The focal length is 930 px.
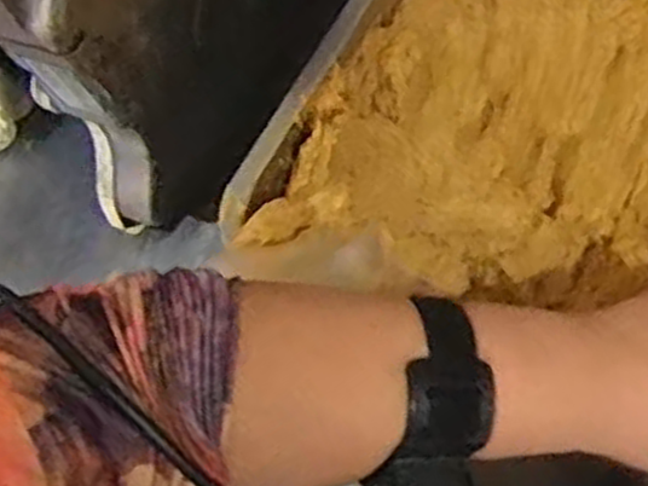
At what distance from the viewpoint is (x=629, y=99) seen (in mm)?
586

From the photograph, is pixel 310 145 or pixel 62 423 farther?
pixel 310 145

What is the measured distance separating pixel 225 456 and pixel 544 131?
14.05 inches

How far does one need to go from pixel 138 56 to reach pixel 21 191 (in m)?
0.260

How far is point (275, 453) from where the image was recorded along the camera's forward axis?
0.343m

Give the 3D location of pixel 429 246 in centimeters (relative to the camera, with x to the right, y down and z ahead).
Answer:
(5.8, 0.2, 50.9)

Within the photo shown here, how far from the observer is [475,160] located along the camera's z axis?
0.573 metres

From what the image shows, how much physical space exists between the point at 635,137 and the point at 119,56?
0.320 m

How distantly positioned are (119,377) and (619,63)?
428 mm

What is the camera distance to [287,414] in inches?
13.33

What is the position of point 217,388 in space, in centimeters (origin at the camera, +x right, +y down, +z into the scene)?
(-3.6, 5.0, 32.3)

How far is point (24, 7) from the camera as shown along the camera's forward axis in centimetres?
43.0

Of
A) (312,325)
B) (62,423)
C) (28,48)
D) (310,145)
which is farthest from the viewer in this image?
(310,145)

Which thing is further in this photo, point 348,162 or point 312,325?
point 348,162

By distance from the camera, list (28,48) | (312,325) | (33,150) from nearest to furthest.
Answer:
1. (312,325)
2. (28,48)
3. (33,150)

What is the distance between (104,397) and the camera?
316 mm

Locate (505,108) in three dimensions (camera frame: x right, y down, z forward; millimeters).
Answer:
(120, -89, 602)

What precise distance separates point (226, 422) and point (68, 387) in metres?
0.054

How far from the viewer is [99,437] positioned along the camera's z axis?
31.7 cm

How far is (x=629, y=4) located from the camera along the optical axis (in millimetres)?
613

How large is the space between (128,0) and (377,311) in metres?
0.224

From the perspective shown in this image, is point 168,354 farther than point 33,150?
No

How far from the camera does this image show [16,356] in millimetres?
308
